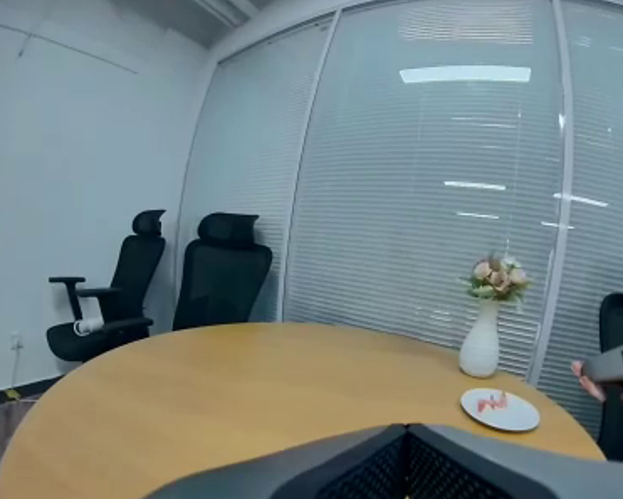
1. Tell me: the spot at pixel x=313, y=407 or the spot at pixel x=538, y=237, which is nearer the camera? Answer in a sentence.
Looking at the spot at pixel x=313, y=407 and the spot at pixel x=538, y=237, what sits nearer the lens is the spot at pixel x=313, y=407.
2. Calculate the distance from the spot at pixel x=267, y=269 to the spot at pixel x=225, y=220. Round it. Answer in a sentence.
The distance from the spot at pixel x=267, y=269 to the spot at pixel x=225, y=220 is 35 cm.
3. Quick one: depth of the spot at pixel x=225, y=220? Round it. Answer in a sentence.
The spot at pixel x=225, y=220 is at a depth of 133 cm.
4. For this image, determine the depth of the spot at pixel x=267, y=269. Round it. Answer in a sentence.
From the lens, the spot at pixel x=267, y=269 is about 119 cm away.
5. depth from camera for the spot at pixel x=286, y=118
Round it. Answer in a sentence.
The range from the camera to the spot at pixel x=286, y=118 is 132 cm.
